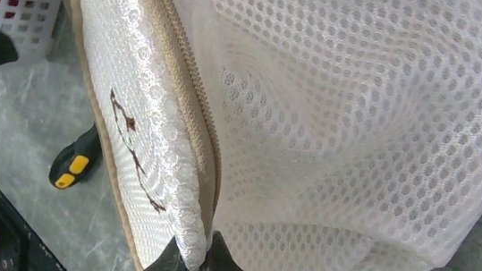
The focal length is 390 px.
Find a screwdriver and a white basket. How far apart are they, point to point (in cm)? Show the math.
Screwdriver: pixel (76, 160), depth ~ 29.8 cm
White basket: pixel (12, 2), depth ~ 28.2 cm
Offset across the image ~ 12.3 cm
Depth offset = 29.8 - 28.2 = 1.6 cm
Distance = sqrt(offset across the image**2 + depth offset**2) = sqrt(12.3**2 + 1.6**2) = 12.4 cm
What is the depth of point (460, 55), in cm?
13.3
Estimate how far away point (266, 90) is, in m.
0.144
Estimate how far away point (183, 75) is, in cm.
9.1
